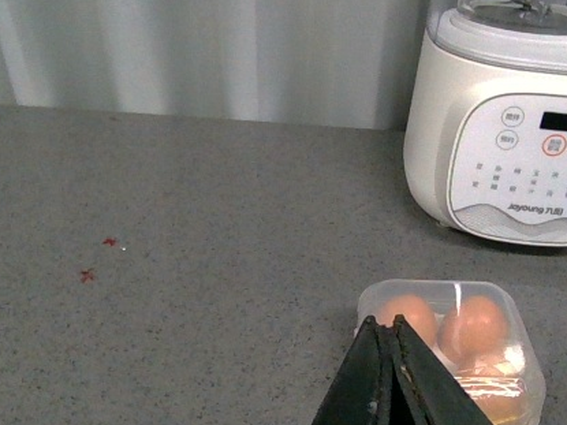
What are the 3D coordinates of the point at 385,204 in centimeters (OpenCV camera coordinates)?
(10.3, -0.8, 54.2)

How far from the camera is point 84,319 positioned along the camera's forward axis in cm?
39.5

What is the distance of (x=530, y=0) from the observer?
0.469 m

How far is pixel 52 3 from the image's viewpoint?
0.677m

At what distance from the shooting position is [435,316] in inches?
12.79

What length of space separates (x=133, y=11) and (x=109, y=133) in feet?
0.487

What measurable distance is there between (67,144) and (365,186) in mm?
354

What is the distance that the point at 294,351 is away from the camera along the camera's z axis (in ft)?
1.209

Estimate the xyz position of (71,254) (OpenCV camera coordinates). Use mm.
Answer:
(-174, 35, 464)

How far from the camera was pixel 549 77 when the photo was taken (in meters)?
0.388

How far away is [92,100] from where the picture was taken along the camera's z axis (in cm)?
74.0

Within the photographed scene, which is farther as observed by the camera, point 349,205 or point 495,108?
point 349,205

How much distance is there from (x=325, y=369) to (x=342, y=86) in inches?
16.76

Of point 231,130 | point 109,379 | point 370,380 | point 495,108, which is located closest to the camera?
point 370,380

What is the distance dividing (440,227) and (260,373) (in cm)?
24.4

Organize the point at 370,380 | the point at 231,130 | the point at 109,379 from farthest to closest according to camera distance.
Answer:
the point at 231,130
the point at 109,379
the point at 370,380

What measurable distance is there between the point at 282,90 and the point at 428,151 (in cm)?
29.0

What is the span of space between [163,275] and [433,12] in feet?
1.070

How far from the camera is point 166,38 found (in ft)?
2.243

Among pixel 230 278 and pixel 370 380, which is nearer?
pixel 370 380

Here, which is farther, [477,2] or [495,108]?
[477,2]

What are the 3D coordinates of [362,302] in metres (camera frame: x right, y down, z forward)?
(0.049, 0.056, 0.334)

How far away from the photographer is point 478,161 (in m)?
0.422
